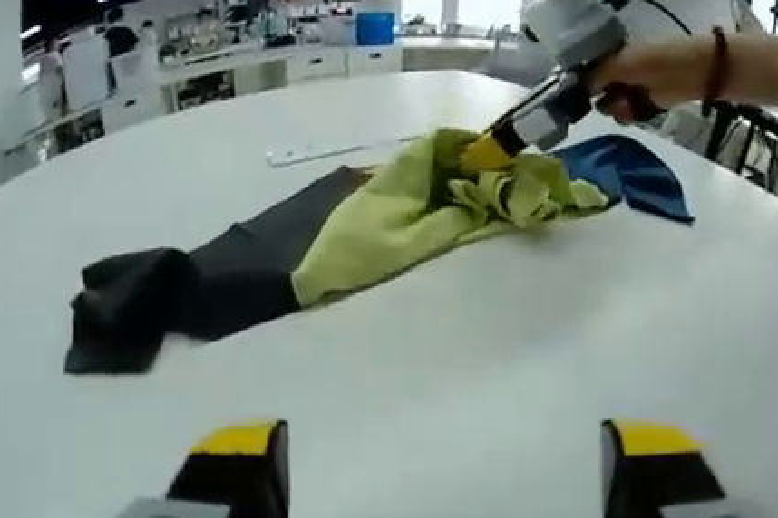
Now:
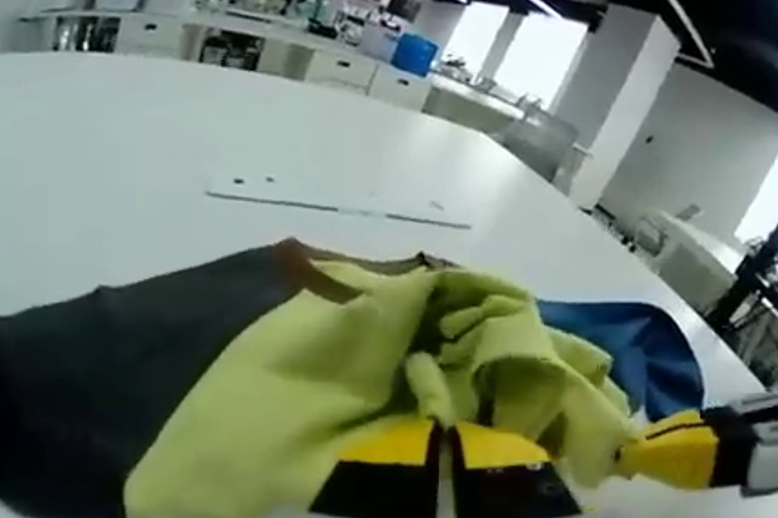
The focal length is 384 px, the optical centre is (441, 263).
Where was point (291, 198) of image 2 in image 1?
[330, 151]
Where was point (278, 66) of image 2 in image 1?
[256, 85]
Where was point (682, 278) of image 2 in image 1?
[693, 138]
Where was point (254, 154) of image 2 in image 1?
[290, 138]
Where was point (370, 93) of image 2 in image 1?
[350, 74]
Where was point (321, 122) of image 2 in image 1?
[325, 104]
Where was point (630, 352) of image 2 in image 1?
[601, 168]
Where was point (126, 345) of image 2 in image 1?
[266, 238]
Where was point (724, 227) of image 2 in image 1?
hidden
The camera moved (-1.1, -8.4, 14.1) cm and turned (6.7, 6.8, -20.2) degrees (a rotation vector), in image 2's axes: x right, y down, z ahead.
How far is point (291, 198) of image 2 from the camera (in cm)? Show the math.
In image 1: (330, 151)
Lens distortion: too large to triangulate
Depth by eye ≈ 33.4 cm
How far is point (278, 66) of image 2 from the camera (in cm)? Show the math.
In image 1: (256, 85)
Lens distortion: too large to triangulate
Depth by eye ≈ 370.6 cm
